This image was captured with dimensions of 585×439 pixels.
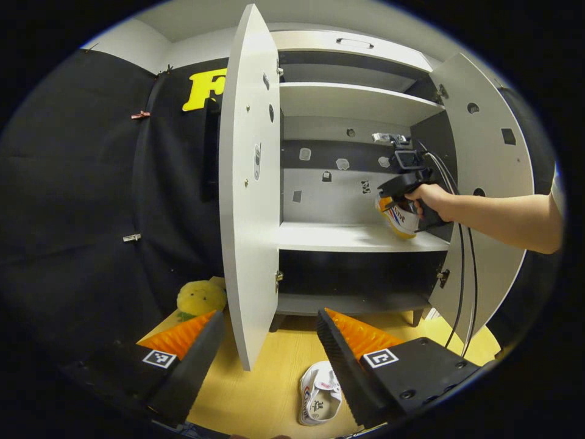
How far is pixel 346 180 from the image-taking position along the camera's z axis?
0.652m

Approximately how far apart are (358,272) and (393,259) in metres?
0.162

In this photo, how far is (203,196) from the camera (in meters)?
0.736

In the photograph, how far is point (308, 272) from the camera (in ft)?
2.111

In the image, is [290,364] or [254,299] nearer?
[254,299]

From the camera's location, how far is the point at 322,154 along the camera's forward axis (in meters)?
0.648

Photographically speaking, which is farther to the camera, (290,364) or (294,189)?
(294,189)

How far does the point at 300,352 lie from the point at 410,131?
91.1 cm

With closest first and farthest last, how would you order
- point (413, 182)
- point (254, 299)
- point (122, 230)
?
point (254, 299), point (413, 182), point (122, 230)

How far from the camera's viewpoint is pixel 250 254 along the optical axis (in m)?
0.221

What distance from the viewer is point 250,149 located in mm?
199

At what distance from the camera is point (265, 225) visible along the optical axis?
11.56 inches

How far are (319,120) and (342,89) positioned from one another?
242mm

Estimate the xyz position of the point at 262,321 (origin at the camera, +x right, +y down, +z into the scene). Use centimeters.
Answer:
(-4.7, 20.1, 29.2)

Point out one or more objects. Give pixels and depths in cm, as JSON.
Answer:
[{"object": "shoe cabinet", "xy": [355, 103], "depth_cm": 47.5}]

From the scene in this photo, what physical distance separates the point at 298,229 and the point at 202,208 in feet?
1.472

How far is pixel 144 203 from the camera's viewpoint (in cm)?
71.1

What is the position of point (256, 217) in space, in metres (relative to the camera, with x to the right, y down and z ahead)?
(-0.045, -0.002, 0.242)
